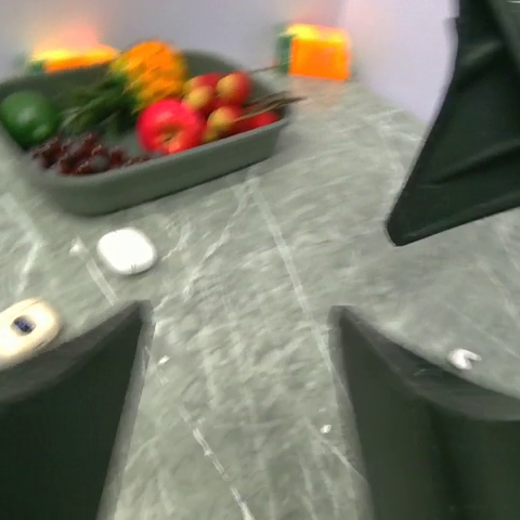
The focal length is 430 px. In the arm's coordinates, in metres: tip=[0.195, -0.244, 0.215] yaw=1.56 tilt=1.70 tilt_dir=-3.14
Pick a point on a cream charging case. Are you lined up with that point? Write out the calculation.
Cream charging case: pixel (125, 249)
Going straight down, the gripper lands at: (210, 501)
Gap right in the image: about -0.103 m
Gap up in the image: about 0.206 m
Image right, in the arm's axes = (cos(yaw), sin(yaw)) = (cos(1.56), sin(1.56)) = (0.011, 1.000)
Image up, in the arm's axes = (-sin(yaw), cos(yaw)) = (-1.000, 0.011)
Move = gap right * image right + gap up * image up = -0.103 * (0.011, 1.000) + 0.206 * (-1.000, 0.011) = (-0.207, -0.101) m
New position = tip + move = (0.195, -0.244) + (-0.207, -0.101) = (-0.012, -0.345) m
Length of the move = sqrt((-0.207)^2 + (-0.101)^2) = 0.230 m
Lined up (within 0.02 m)? 0.230 >= 0.02, so no
